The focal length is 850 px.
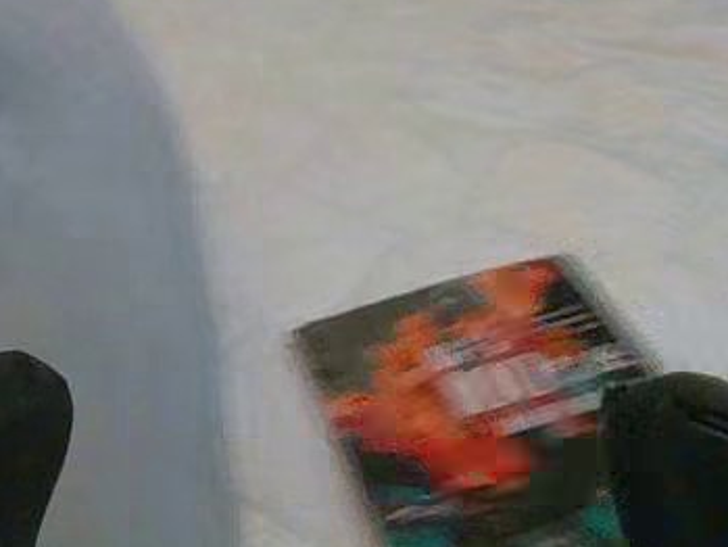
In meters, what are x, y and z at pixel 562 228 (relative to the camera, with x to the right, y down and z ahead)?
(0.114, -0.025, 0.519)

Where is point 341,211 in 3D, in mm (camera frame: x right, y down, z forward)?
(-15, -37, 532)

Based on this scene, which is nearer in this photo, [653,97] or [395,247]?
[395,247]

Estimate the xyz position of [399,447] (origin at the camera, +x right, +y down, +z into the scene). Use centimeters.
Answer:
(1.5, 7.4, 36.3)

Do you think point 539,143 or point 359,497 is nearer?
point 359,497

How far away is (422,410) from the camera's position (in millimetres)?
377

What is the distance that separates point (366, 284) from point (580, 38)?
359 millimetres

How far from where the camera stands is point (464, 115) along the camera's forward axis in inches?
24.70

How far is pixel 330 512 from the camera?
350mm

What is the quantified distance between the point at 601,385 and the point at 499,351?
0.046m

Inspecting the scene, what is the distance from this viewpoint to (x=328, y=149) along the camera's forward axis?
59.4 cm

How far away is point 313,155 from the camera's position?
58.9cm

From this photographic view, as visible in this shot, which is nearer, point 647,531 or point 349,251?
point 647,531

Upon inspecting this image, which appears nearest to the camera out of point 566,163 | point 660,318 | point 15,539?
point 15,539

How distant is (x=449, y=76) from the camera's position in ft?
2.221

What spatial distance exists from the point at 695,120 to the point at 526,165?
131 millimetres

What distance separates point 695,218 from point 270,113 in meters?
0.296

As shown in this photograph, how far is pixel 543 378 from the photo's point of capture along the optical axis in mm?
391

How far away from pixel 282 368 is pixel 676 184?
0.287 meters

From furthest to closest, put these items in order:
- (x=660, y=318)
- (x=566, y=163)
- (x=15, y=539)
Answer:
(x=566, y=163)
(x=660, y=318)
(x=15, y=539)

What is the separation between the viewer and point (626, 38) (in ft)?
2.364

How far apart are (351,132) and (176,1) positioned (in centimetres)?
30.9

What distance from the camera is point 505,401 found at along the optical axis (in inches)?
15.01
